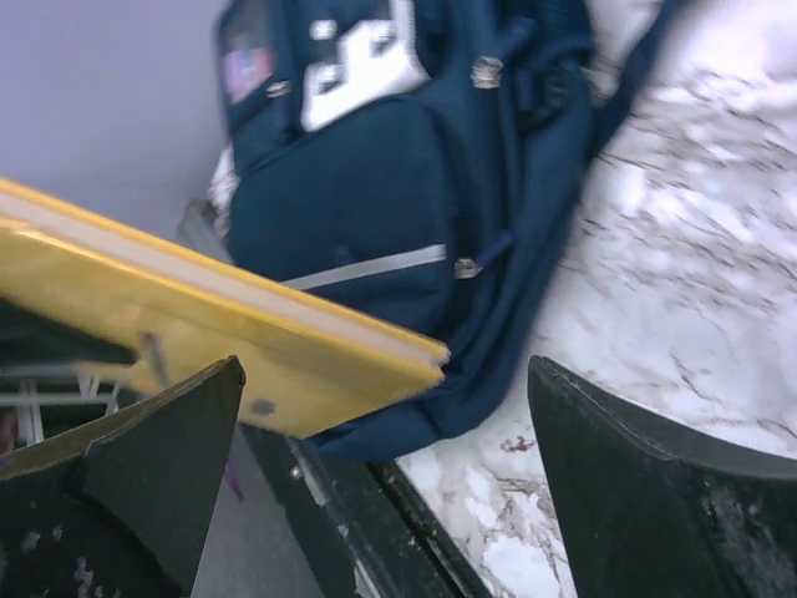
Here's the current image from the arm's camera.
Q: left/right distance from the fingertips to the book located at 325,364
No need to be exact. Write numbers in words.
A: left: twenty-two millimetres
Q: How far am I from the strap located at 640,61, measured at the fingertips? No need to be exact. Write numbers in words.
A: two hundred forty-nine millimetres
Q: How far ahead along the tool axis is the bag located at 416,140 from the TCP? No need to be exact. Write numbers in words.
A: one hundred seventy-five millimetres
